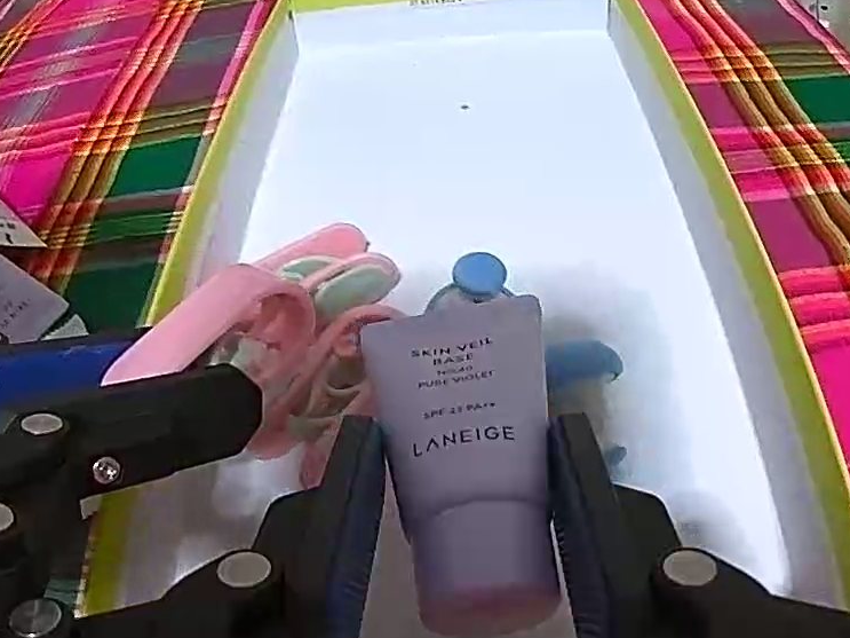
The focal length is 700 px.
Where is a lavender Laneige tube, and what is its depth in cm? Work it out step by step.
Location: (457, 378)
Edge pixels: (394, 481), (546, 460)
Span in pixels = sqrt((546 - 394)^2 + (481 - 460)^2) = 153 px
Real span: about 2.6 cm
Distance from the camera = focal length * real span / span in pixels = 700 * 2.6 / 153 = 11.9 cm
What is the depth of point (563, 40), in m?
0.31
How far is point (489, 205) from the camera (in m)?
0.23
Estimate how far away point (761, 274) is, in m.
0.16
